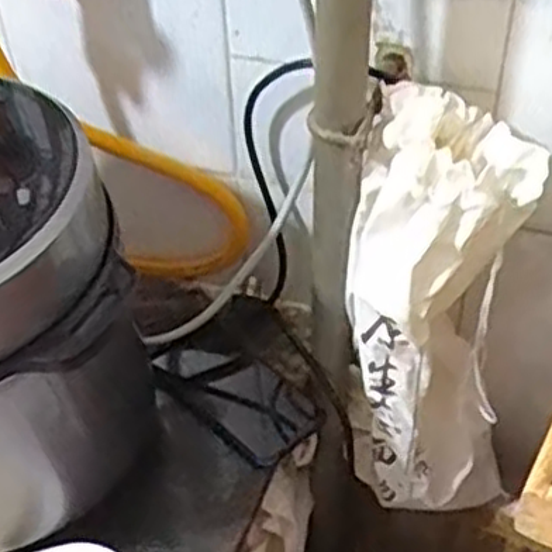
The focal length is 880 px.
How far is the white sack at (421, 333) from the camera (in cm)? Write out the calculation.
Endpoints: (458, 94), (395, 509)
Physical size ~ 32.3 cm
Size in pixels = sqrt((458 - 395)**2 + (509 - 94)**2) = 420 px
Distance from the camera = focal length * physical size / size in pixels = 880 * 32.3 / 420 = 67.7 cm
